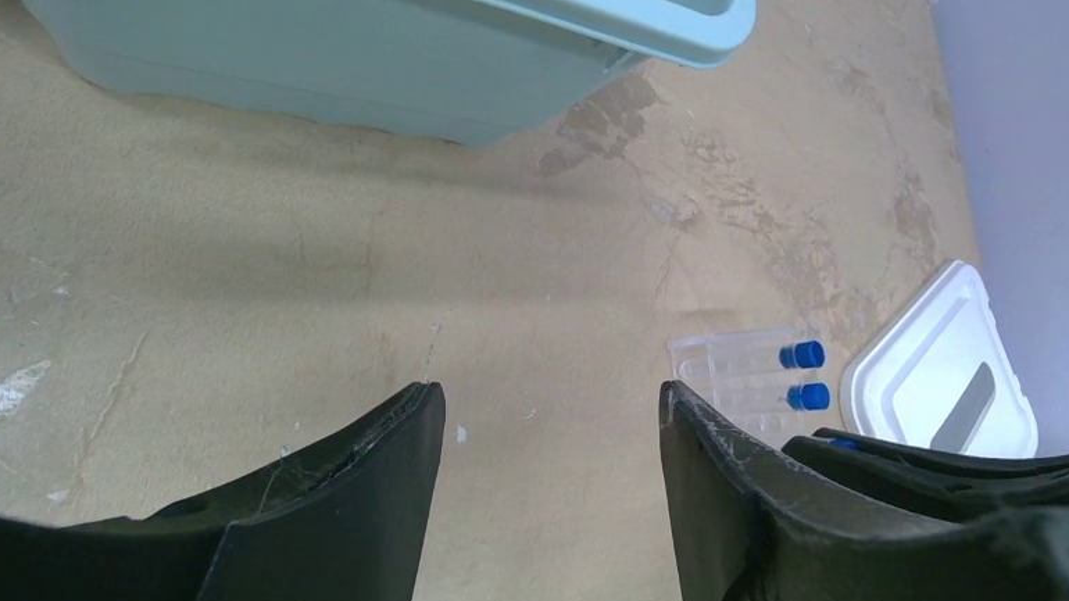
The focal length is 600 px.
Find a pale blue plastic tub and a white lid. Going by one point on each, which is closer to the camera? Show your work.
Pale blue plastic tub: at (447, 46), depth ~ 18.3 cm
White lid: at (908, 378), depth ~ 47.8 cm
Compare the depths: 18.3 < 47.8
Answer: pale blue plastic tub
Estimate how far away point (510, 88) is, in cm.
22.0
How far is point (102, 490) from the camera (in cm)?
18.8
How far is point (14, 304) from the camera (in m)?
0.185
